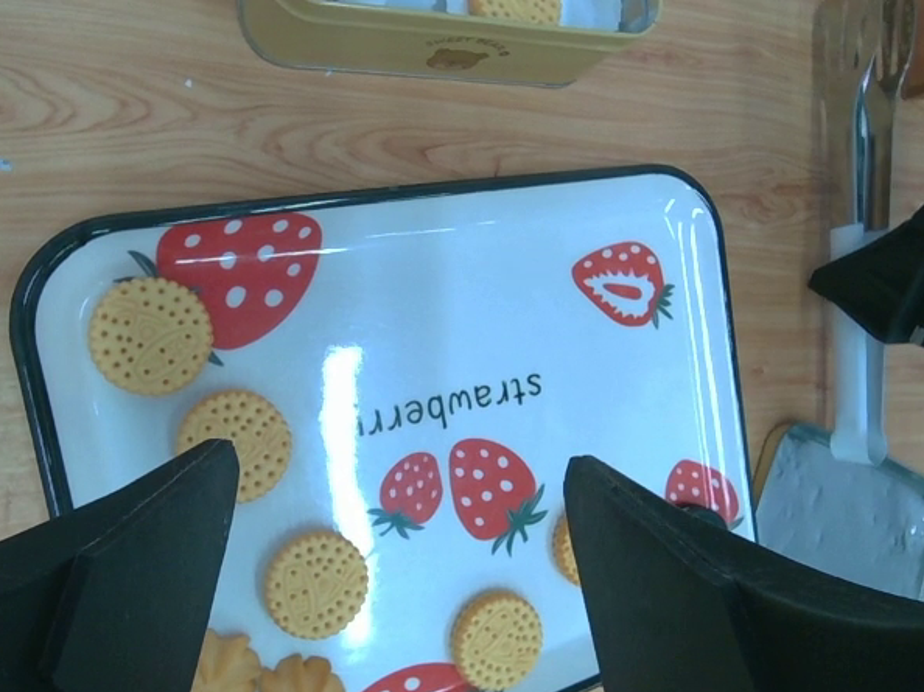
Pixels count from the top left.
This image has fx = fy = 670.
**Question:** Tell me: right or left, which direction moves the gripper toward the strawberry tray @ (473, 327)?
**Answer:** Right

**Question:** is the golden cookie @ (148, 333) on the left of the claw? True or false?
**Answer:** True

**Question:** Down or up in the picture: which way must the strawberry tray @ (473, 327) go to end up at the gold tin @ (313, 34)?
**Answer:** Up

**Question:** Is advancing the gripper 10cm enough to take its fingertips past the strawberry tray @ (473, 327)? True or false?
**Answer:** False

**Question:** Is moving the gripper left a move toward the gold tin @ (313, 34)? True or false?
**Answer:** True

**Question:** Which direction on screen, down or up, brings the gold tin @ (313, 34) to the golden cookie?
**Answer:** Down

